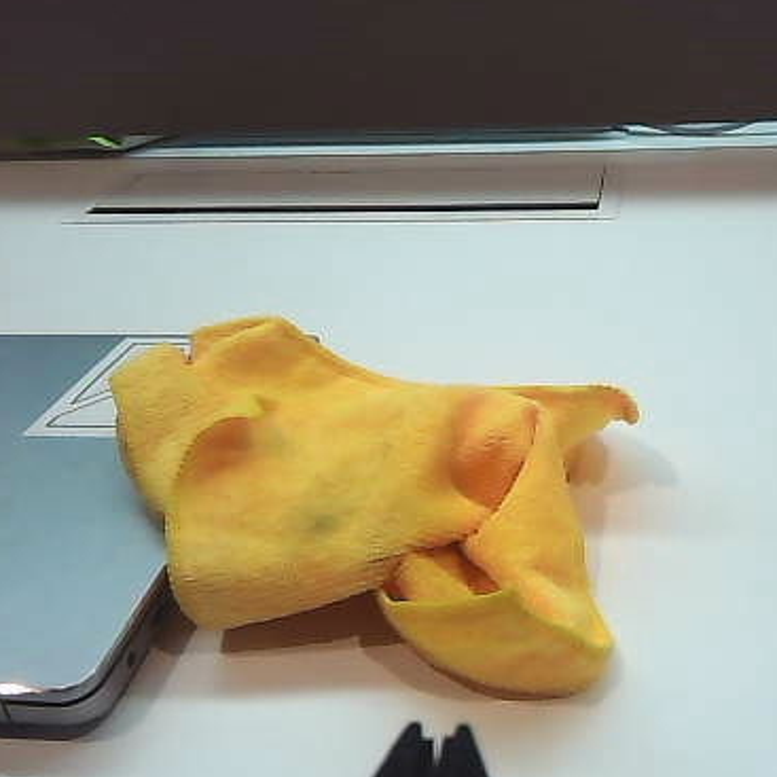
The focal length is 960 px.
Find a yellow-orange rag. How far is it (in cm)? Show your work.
Pixel: (314, 479)
Endpoints: (121, 448), (583, 544)
Apparent size = √((583 - 121)² + (544 - 448)²) = 472 px
Real size ≈ 16.6 cm
Distance = focal length · real size / apparent size = 960 · 16.6 / 472 = 33.8 cm
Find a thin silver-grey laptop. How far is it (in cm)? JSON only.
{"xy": [3, 589], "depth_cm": 31.4}
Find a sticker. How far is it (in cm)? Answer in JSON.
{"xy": [83, 413], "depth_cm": 41.0}
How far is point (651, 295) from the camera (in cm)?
52.8
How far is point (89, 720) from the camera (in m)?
0.284
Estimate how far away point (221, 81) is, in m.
0.768
